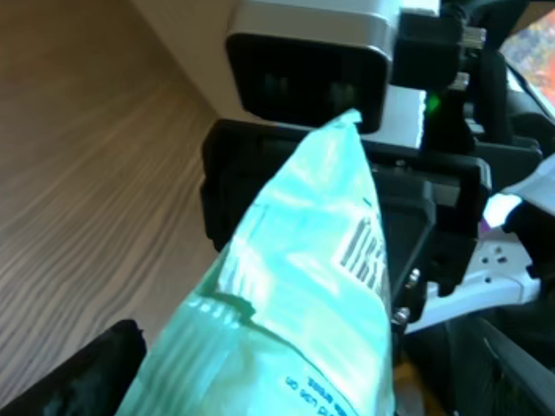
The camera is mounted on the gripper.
Input: Tell me how far the end effector's fingertips are from the green packet at (265, 369). [inches]
Output: Approximately 0.9 in
